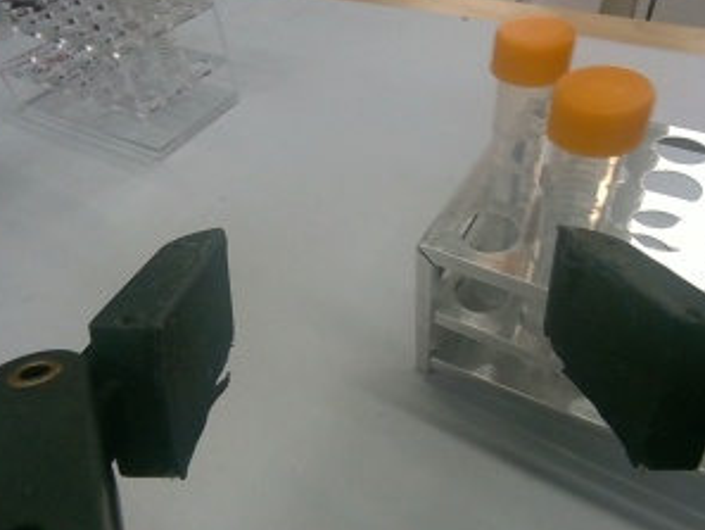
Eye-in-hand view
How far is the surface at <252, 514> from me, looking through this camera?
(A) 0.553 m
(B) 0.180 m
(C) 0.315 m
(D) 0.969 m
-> B
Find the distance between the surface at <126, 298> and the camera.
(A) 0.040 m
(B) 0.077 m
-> B
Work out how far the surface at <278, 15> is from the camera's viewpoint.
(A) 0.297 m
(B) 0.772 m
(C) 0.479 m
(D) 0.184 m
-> C
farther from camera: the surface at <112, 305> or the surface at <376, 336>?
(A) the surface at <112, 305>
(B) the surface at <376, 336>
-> B
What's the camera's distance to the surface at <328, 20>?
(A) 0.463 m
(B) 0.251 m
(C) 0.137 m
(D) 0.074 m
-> A
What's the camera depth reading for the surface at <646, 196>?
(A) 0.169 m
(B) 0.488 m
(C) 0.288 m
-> A
